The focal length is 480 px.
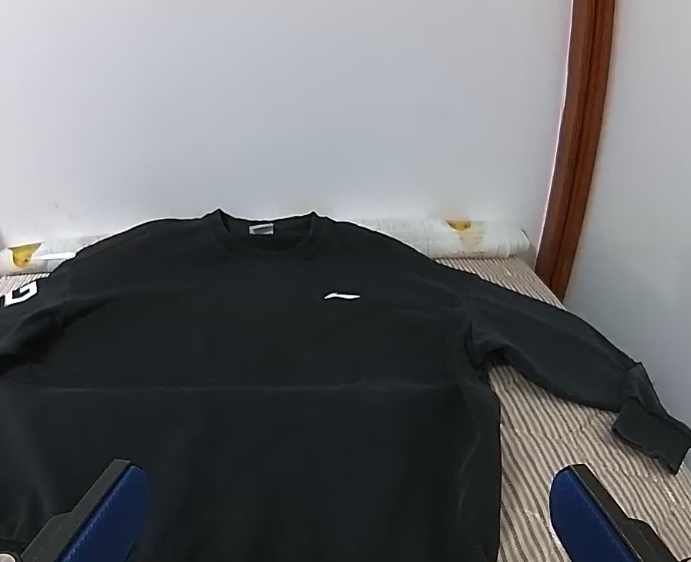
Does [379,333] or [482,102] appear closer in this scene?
[379,333]

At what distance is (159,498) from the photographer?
1.123 ft

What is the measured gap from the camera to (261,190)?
767mm

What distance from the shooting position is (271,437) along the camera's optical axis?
40.8cm

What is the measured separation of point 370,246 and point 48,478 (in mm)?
545

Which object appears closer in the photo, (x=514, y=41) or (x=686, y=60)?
(x=686, y=60)

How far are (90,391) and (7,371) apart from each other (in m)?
0.14

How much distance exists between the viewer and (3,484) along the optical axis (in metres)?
0.33

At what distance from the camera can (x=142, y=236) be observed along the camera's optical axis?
70.1 cm

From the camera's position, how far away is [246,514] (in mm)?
336

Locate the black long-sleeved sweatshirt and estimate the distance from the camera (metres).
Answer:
[231,421], 0.421 metres

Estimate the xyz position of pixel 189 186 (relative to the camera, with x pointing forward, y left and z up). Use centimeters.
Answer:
(74.8, 25.6, 15.9)

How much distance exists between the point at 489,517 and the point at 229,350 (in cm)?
32.9

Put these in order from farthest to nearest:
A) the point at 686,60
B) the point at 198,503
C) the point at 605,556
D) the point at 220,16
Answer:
the point at 220,16, the point at 686,60, the point at 198,503, the point at 605,556

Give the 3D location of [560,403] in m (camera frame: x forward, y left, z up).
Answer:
(0.465, -0.232, -0.128)

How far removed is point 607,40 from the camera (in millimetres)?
633

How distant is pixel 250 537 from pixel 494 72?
0.74 meters

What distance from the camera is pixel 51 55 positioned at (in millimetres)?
613
